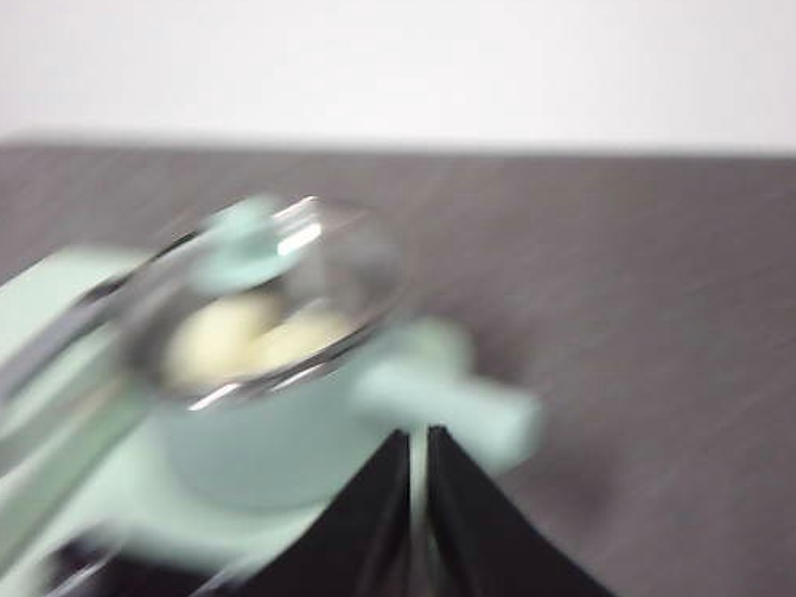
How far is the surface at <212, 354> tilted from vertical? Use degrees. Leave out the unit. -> 66
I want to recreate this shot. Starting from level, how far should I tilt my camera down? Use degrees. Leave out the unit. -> 36
